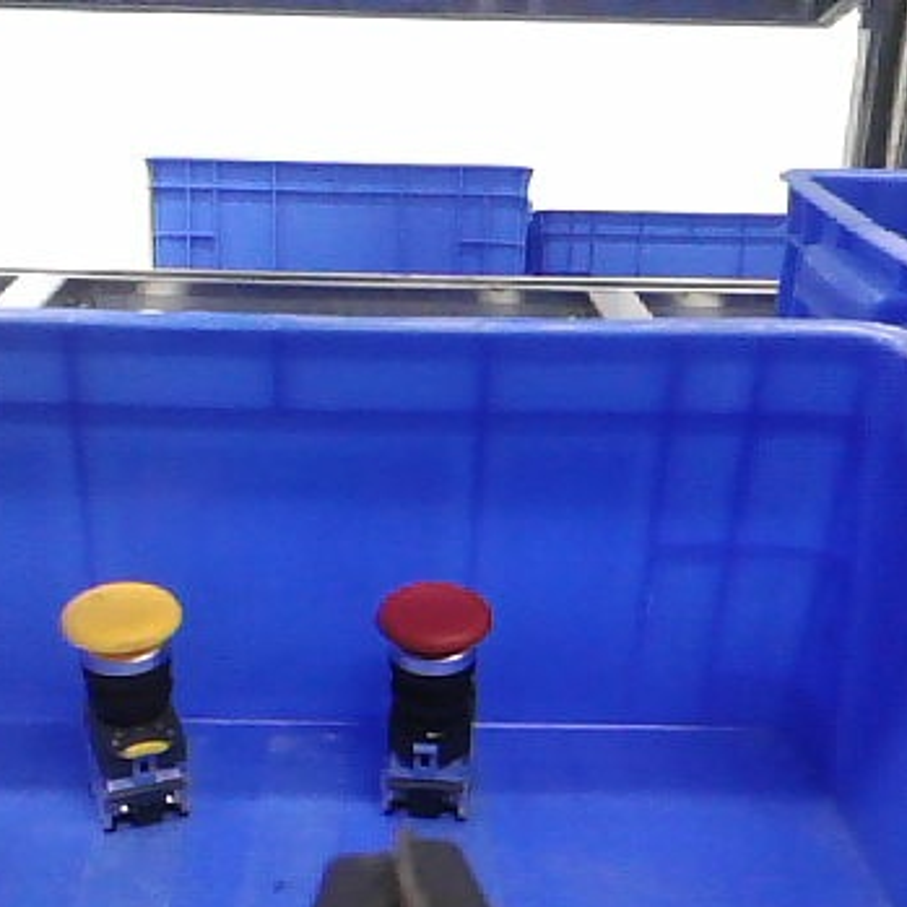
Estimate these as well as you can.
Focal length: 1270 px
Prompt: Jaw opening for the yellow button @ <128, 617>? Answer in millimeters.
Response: Approximately 37 mm

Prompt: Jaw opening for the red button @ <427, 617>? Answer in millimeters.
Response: Approximately 36 mm

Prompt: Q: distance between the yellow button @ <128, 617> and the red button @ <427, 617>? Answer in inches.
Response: Approximately 4 in

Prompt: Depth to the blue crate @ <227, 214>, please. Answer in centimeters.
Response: Approximately 110 cm

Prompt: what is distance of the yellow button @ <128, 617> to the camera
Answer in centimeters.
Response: Approximately 40 cm

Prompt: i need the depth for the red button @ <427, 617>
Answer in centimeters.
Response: Approximately 40 cm

